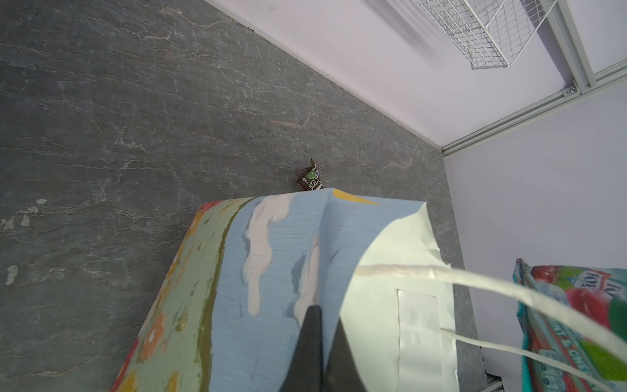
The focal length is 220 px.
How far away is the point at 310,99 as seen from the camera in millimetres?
513

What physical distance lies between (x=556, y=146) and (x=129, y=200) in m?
1.000

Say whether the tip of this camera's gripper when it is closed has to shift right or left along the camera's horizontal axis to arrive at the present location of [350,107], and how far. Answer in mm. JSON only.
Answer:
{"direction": "right", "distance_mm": 92}

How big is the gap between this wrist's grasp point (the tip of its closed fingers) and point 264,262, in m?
0.041

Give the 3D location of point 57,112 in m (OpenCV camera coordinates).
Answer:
(-0.305, -0.089, 0.259)

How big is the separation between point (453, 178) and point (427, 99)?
12.62 inches

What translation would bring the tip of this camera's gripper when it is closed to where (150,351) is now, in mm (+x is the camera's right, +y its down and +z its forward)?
(-122, 59, 67)

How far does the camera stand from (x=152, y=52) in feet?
1.114

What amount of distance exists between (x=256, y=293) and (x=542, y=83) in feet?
2.956

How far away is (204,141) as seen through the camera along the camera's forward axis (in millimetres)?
346

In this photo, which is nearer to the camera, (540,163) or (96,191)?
(96,191)

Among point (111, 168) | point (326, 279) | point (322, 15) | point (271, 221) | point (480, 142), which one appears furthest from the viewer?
point (480, 142)

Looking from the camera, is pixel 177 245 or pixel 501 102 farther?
pixel 501 102

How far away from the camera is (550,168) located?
63.3cm

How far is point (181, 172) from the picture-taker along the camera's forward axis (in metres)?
0.316

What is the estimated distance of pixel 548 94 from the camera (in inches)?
25.45

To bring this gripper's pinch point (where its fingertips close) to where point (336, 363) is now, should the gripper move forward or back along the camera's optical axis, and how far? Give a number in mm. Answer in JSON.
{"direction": "back", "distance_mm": 31}

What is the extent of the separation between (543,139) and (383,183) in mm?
520

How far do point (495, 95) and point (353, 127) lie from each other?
0.453m

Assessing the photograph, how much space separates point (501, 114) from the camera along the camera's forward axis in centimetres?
72.3

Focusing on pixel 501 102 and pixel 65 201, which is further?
pixel 501 102

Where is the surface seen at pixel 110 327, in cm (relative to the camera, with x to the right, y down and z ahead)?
(-22.0, 13.5, 23.6)

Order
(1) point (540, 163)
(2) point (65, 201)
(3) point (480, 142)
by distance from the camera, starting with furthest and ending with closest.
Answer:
(3) point (480, 142)
(1) point (540, 163)
(2) point (65, 201)

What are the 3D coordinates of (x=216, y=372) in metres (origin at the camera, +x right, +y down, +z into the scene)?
(-0.048, 0.080, 0.105)

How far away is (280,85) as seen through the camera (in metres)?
0.470

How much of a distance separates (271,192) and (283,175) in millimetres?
42

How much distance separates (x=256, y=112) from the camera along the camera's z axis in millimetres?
418
